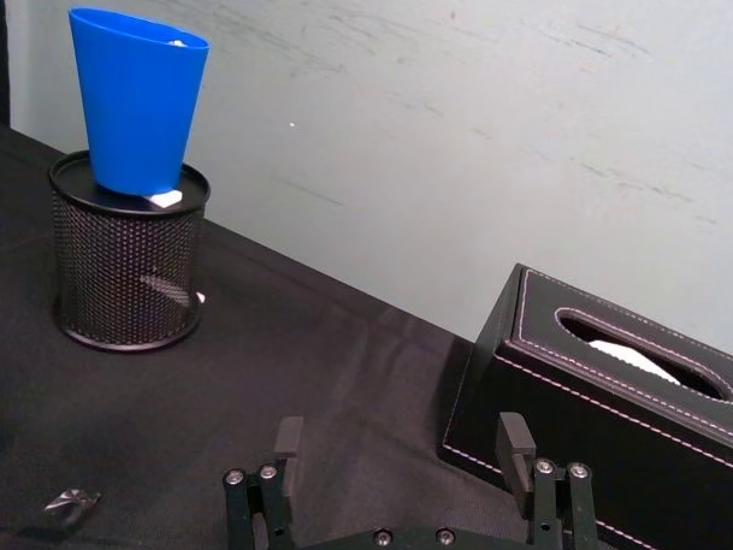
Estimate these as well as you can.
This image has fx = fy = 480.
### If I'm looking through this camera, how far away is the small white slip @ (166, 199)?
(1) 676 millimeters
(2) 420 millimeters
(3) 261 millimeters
3

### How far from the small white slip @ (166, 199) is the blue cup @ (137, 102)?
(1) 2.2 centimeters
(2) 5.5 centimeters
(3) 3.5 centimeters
2

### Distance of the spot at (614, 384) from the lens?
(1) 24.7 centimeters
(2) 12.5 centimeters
1

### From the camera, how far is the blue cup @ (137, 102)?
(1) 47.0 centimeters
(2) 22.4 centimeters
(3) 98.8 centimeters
2

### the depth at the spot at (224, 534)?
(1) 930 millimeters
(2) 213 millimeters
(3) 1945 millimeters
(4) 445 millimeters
2

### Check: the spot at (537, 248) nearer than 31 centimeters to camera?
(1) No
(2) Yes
1

